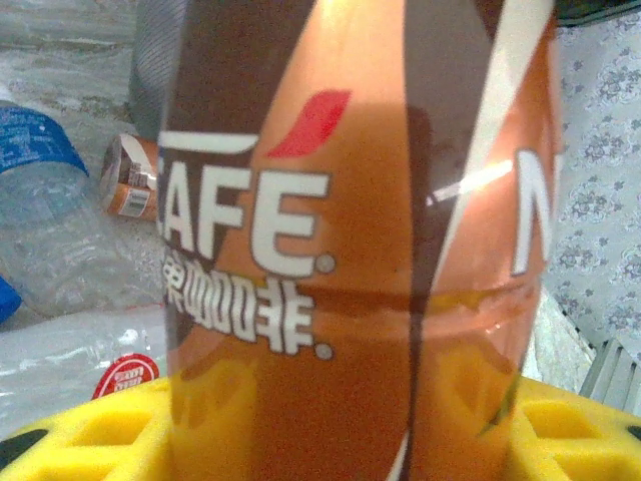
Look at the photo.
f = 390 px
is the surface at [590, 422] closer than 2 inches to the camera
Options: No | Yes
No
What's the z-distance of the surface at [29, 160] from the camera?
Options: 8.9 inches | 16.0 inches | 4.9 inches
8.9 inches
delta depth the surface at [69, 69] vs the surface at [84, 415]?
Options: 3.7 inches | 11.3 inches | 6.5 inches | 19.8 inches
11.3 inches
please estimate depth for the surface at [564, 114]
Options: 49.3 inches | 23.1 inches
23.1 inches
